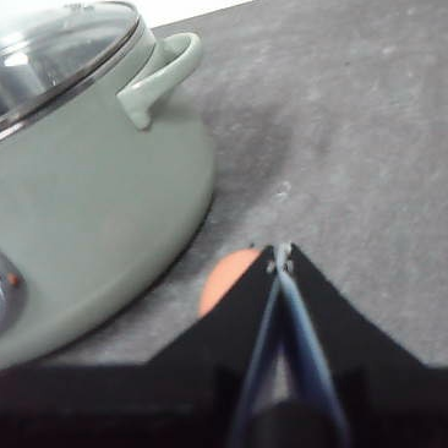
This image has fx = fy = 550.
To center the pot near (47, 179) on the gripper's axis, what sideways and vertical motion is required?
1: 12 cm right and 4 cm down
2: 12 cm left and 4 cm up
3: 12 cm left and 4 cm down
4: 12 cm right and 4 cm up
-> 3
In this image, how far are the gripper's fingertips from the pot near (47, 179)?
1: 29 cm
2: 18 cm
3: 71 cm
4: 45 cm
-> 2
